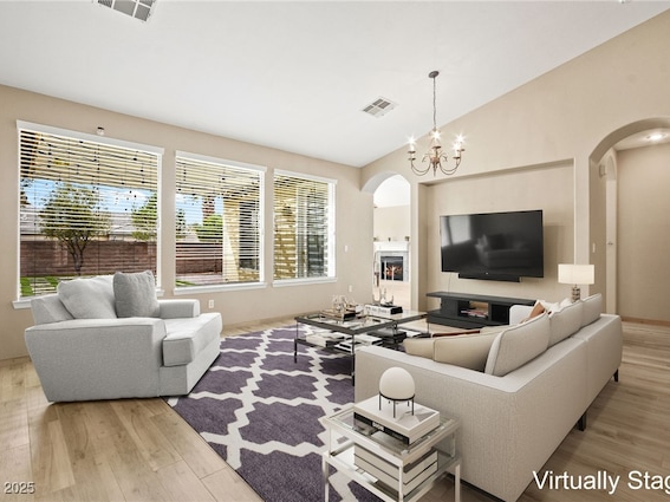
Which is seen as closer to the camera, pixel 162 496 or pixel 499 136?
pixel 162 496

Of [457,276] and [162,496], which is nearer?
[162,496]

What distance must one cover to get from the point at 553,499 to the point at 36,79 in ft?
16.6

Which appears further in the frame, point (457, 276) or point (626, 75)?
point (457, 276)

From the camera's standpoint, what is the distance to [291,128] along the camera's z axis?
4.96m

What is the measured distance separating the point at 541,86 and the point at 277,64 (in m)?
3.30

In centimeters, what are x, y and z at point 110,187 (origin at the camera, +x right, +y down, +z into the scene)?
(-254, -72, 415)

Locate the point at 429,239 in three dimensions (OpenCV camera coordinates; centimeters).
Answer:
(161, -20, 601)

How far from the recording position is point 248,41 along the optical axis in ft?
10.7

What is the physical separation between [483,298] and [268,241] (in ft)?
10.6

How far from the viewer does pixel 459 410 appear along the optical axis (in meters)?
1.52

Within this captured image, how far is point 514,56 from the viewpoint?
391 centimetres

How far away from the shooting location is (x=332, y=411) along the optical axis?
244 centimetres

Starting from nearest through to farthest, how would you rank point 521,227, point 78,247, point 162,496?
point 162,496
point 78,247
point 521,227

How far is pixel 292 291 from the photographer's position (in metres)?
5.77

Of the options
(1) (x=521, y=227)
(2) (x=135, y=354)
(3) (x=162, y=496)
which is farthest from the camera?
(1) (x=521, y=227)

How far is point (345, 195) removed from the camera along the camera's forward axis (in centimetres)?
649

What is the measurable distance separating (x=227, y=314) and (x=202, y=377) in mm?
1948

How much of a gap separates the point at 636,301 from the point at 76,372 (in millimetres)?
7107

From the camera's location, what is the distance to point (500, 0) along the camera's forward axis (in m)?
3.08

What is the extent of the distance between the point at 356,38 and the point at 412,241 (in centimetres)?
331

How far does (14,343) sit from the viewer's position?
3.59 m

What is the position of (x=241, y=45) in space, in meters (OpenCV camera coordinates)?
(-0.84, -1.87, 3.28)
